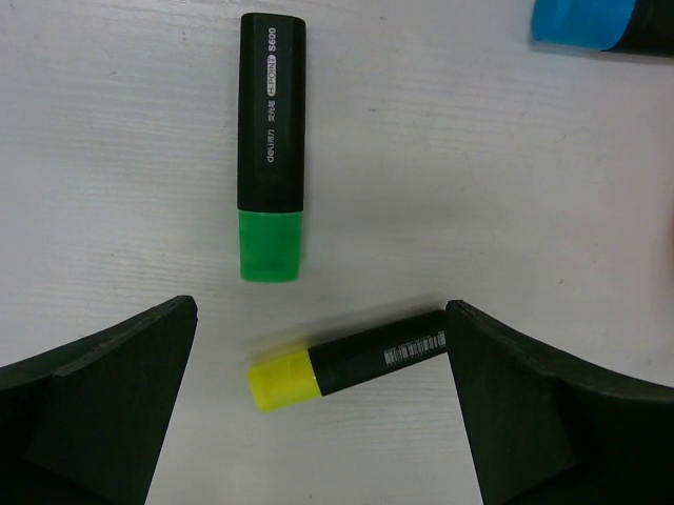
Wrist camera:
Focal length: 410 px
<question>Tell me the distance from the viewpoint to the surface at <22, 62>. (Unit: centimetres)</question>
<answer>15.0</answer>
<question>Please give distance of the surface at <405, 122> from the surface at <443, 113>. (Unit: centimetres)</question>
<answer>1.7</answer>
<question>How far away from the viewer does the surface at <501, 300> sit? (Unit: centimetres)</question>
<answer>21.7</answer>
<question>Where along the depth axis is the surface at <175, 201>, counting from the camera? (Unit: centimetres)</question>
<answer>17.6</answer>
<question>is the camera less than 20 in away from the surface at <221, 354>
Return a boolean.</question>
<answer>true</answer>
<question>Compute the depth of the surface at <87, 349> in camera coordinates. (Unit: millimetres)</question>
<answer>94</answer>
